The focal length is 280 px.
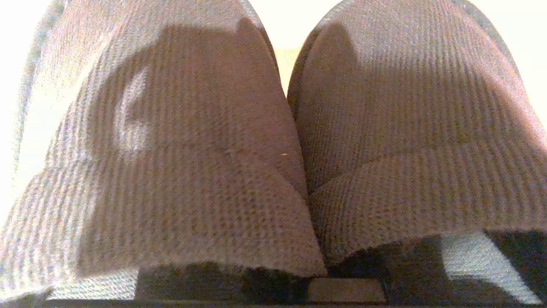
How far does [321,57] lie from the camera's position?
0.113m
